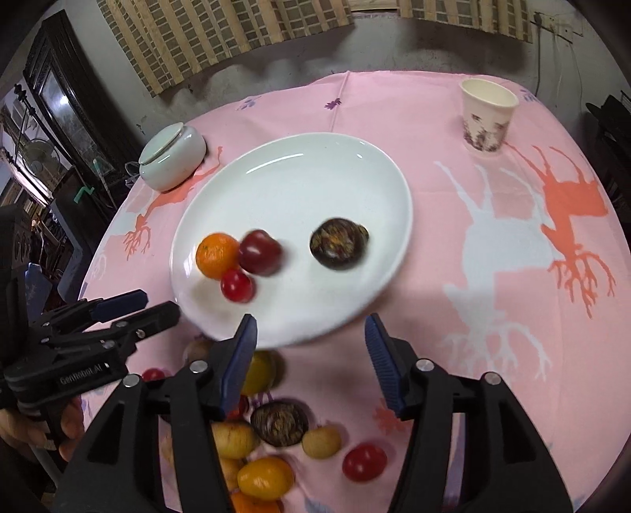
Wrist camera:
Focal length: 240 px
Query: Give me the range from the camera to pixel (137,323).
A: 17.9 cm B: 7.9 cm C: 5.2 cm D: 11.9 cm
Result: D
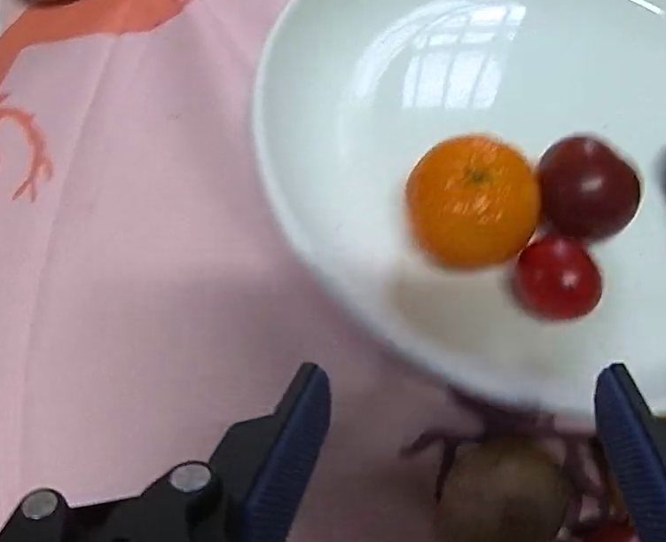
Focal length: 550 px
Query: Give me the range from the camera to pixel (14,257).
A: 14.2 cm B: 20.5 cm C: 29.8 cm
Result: B
